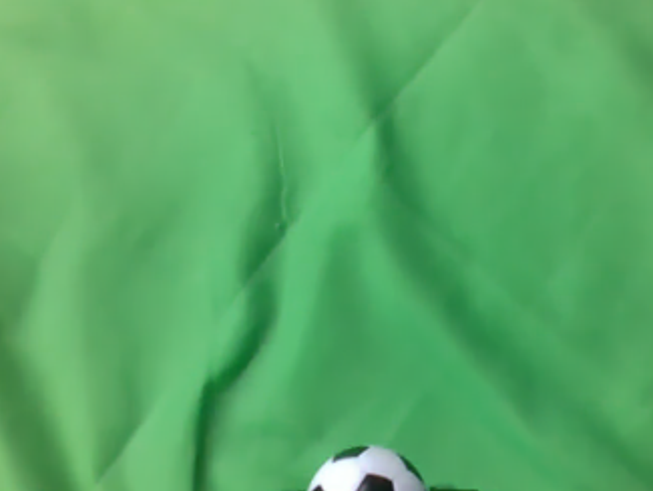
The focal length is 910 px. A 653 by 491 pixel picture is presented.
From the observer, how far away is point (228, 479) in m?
0.36

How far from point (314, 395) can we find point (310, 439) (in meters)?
0.02

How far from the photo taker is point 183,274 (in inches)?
14.45

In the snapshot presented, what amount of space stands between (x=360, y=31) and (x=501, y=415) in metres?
0.16

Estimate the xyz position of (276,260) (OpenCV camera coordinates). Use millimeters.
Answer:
(-20, 6, 360)

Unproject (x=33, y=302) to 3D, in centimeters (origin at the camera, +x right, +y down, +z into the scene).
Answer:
(-11.9, 2.3, 37.9)

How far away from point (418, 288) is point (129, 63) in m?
0.15

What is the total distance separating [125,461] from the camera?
0.37 m

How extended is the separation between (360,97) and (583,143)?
0.09 m

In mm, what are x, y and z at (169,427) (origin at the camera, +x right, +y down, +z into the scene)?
(-63, 73, 369)

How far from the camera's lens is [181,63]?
366mm

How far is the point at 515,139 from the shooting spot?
1.120 ft

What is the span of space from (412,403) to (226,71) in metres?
0.15

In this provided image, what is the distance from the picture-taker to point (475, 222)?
0.34 metres

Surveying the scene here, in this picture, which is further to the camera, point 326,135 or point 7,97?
point 7,97

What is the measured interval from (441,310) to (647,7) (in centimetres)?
13.6

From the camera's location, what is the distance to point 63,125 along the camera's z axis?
37.6cm

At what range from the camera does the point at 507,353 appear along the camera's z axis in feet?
1.12

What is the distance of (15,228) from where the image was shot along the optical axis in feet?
1.25

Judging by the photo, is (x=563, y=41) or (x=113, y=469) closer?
(x=563, y=41)
